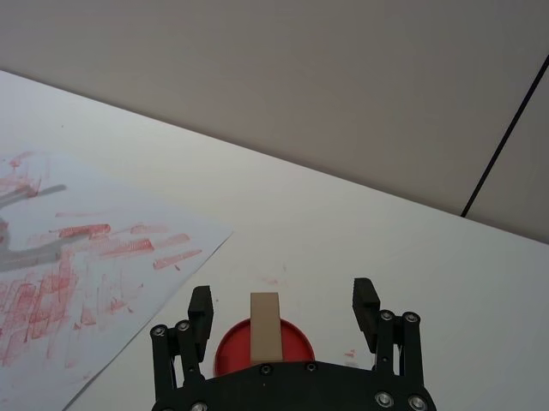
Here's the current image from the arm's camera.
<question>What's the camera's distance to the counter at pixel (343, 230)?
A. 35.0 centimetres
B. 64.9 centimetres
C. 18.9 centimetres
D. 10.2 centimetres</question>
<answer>A</answer>
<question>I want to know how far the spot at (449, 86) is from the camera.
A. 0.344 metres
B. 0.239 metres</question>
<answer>A</answer>
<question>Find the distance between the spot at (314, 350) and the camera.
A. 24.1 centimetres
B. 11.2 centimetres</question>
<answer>A</answer>
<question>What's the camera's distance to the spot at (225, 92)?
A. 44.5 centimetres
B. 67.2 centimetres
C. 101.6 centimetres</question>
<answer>A</answer>
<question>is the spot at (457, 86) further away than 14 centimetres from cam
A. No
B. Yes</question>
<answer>B</answer>
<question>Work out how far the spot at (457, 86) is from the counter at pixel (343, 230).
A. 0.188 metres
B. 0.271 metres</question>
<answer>A</answer>
